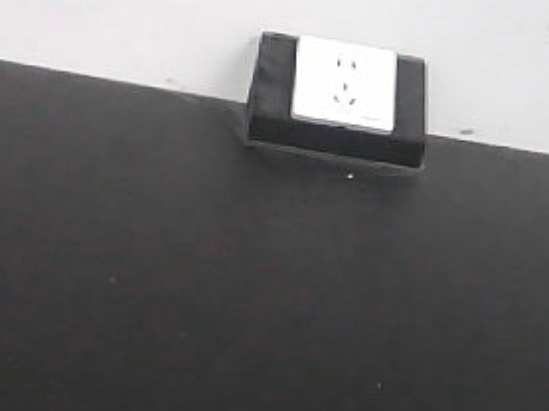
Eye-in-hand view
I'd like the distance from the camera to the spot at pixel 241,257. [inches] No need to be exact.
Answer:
24 inches
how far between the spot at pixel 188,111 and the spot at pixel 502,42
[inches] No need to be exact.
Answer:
11 inches
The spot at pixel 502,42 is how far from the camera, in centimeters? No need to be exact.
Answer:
86 centimeters
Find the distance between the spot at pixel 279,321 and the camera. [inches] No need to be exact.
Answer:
22 inches
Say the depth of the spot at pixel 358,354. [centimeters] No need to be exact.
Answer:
55 centimeters
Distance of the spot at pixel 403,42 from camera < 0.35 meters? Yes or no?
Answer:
no
